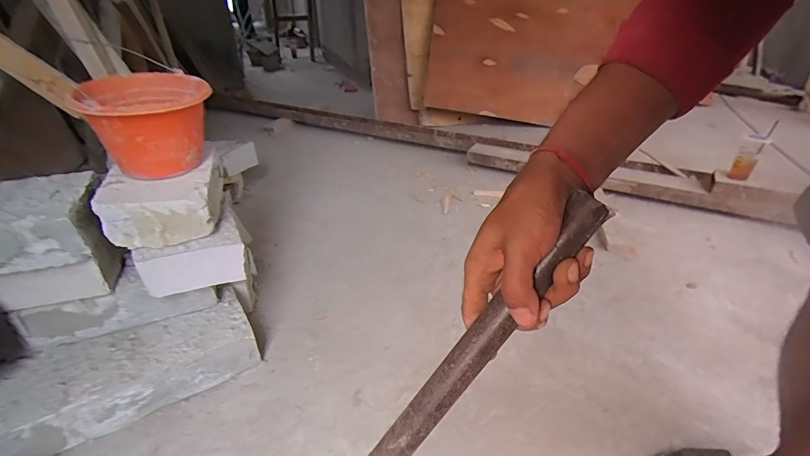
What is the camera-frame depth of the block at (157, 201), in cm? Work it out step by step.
Edge pixels: (92, 210), (222, 189)
Physical size across the view ≈ 27.9 cm
Apparent size = √((222 - 92)² + (210 - 189)²) = 132 px
Focal length ≈ 410 px
Distance from the camera = focal length × physical size / apparent size = 410 × 27.9 / 132 = 86.7 cm
